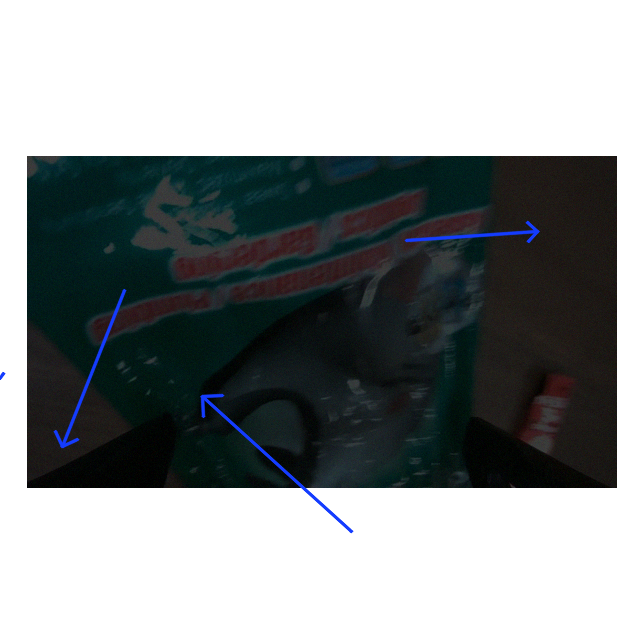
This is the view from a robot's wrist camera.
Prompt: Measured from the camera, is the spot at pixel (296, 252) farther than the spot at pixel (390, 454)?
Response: no

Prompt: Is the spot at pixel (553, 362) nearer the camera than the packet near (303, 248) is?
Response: no

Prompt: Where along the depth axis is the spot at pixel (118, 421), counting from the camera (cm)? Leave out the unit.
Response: 11.6

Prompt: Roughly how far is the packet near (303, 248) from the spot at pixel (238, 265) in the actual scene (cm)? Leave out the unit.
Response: 2.7

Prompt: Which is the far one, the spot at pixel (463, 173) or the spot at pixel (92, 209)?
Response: spot at pixel (463, 173)

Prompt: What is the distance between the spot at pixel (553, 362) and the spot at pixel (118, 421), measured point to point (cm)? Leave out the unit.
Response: 25.8

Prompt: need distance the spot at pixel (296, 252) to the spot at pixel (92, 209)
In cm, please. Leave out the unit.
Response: 7.1

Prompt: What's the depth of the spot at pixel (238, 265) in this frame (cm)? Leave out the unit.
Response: 11.6

